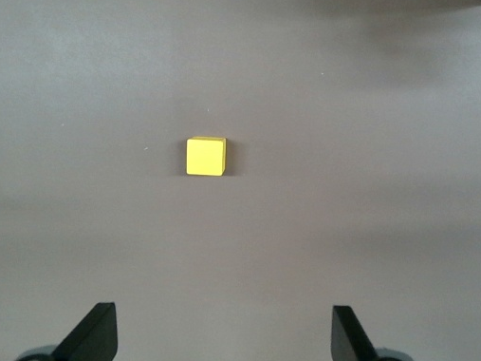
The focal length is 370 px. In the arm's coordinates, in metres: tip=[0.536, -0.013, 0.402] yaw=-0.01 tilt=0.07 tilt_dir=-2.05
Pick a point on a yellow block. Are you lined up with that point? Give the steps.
Yellow block: at (206, 151)
Spot straight below the gripper: (251, 171)
Gap right in the picture ≈ -0.060 m
Gap up in the picture ≈ 0.036 m
Picture right, in the arm's axes = (cos(yaw), sin(yaw)) = (cos(-0.01), sin(-0.01)) = (1.000, -0.010)
Picture up, in the arm's axes = (-sin(yaw), cos(yaw)) = (0.010, 1.000)
Move = gap right · picture right + gap up · picture up = -0.060 · (1.000, -0.010) + 0.036 · (0.010, 1.000) = (-0.060, 0.037) m
New position = tip + move = (0.536, -0.013) + (-0.060, 0.037) = (0.476, 0.024) m
Distance to move = √((-0.060)² + 0.037²) = 0.070 m
Lined up (within 0.02 m)? 0.070 ≥ 0.02, so no
